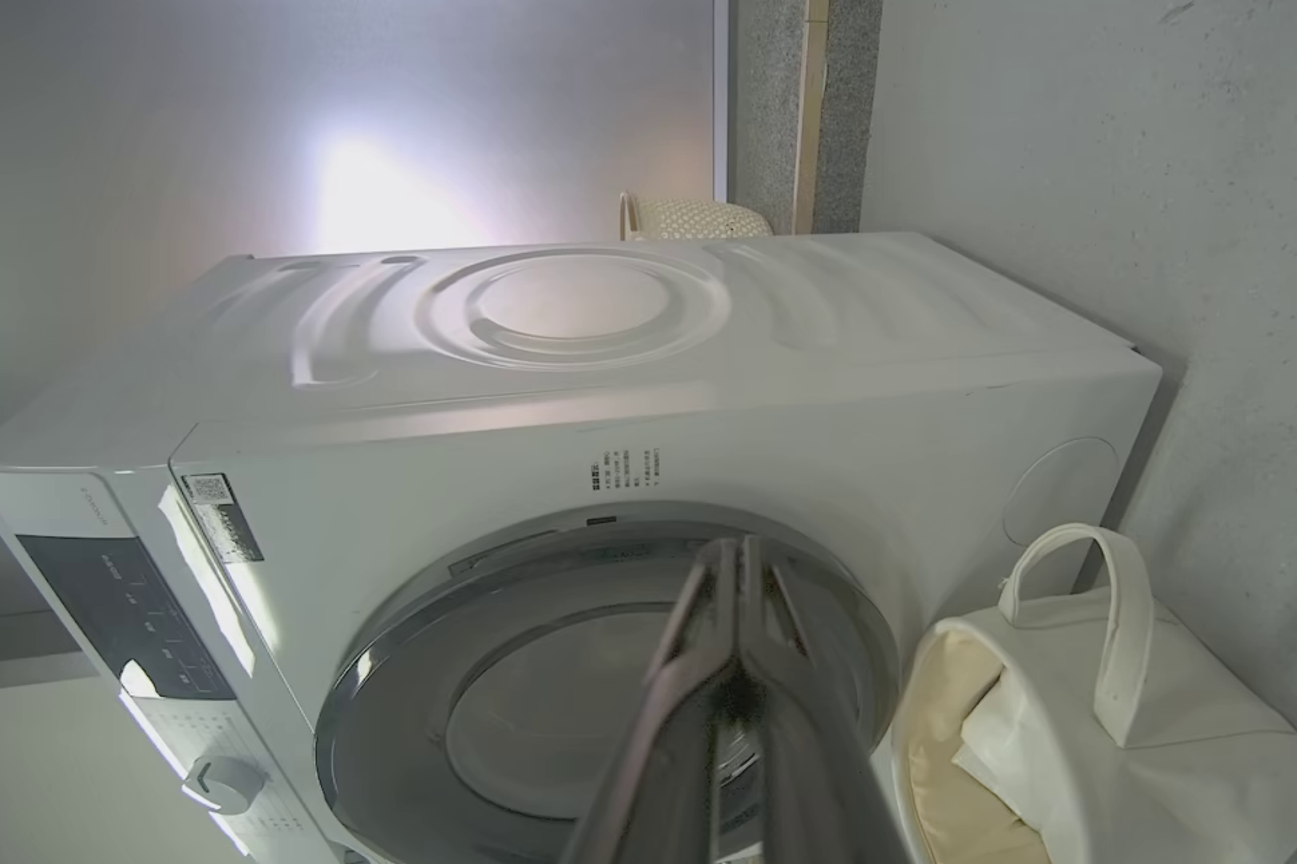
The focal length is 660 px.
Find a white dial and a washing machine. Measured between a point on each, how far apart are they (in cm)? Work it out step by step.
White dial: at (225, 781), depth ≈ 50.3 cm
Washing machine: at (355, 503), depth ≈ 37.5 cm
Gap across the image ≈ 29.3 cm
Depth gap = 50.3 - 37.5 = 12.8 cm
Total distance = √(gap across the image² + depth gap²) = √(29.3² + 12.8²) = 32.0 cm
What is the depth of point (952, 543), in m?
0.520
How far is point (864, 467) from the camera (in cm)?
45.7
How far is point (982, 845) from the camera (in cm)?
59.0
